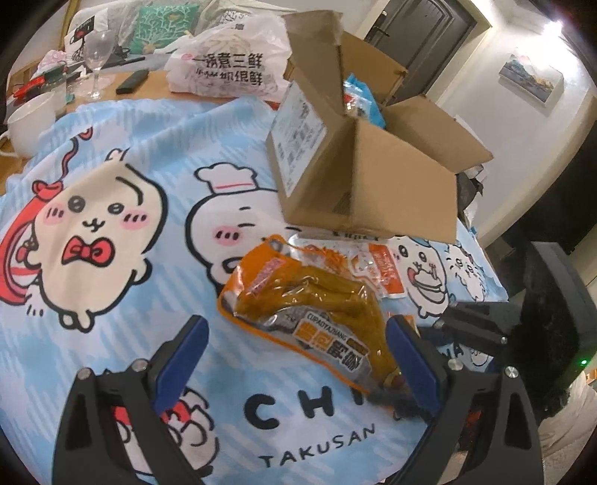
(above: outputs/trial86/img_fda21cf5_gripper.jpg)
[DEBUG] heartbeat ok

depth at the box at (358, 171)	4.9 inches
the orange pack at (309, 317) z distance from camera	5.6 inches
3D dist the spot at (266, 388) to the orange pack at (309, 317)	2.1 inches
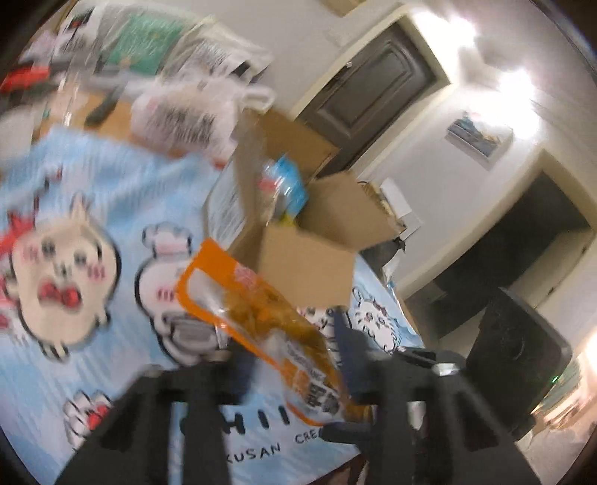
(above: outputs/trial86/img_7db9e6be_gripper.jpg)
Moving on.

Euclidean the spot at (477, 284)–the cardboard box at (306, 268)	112.7 inches
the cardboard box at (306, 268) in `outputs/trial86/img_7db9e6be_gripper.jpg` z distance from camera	8.6 inches
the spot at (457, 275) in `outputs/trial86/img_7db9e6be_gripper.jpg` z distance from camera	93.4 inches
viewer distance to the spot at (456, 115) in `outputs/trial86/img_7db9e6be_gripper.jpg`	60.9 inches
